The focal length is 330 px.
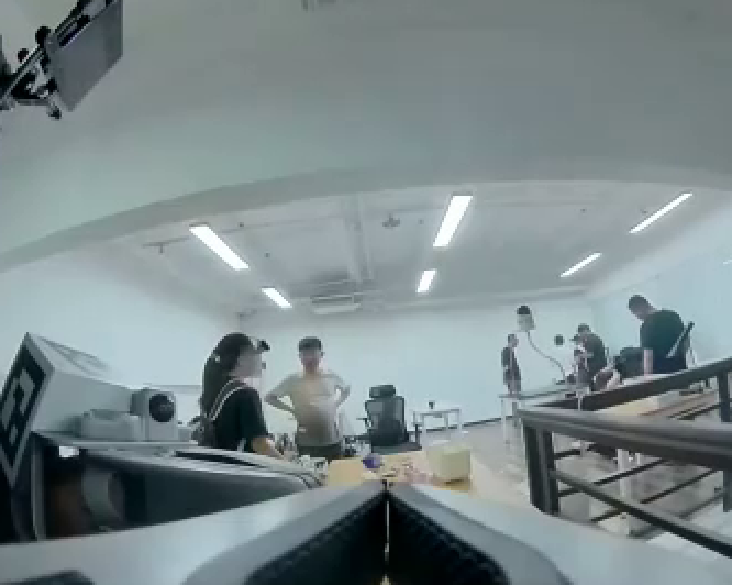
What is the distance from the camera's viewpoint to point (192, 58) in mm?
1797

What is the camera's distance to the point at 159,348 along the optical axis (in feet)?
14.137

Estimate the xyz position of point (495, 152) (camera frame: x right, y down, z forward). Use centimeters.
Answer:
(63.8, -71.2, 154.1)

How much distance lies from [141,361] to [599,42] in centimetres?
566.8

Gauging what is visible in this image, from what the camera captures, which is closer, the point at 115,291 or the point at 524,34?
the point at 524,34

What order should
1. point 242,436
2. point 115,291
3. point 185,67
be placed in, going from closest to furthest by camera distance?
point 242,436
point 185,67
point 115,291

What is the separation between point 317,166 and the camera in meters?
1.539

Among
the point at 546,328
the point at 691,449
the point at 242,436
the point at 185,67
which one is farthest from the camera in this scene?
the point at 546,328

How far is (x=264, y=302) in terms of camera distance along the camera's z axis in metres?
6.147

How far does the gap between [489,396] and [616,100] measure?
5.117 metres

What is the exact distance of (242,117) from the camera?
163.9 centimetres

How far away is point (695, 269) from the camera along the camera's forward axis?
3.950 m

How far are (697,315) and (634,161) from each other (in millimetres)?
4549

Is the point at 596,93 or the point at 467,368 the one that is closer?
the point at 596,93

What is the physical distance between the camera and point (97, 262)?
3.496 m

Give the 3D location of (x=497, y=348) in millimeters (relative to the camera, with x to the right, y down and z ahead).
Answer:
(2415, 1010, 5715)

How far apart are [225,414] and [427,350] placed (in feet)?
15.390

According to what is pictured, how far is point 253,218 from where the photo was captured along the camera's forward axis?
4.311m

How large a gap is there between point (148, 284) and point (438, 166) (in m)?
4.459

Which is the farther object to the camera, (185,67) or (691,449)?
(185,67)

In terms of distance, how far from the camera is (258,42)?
1786 millimetres

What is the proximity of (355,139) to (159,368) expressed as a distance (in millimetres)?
4260

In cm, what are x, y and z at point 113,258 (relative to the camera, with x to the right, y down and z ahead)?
(-325.3, -48.9, 376.9)
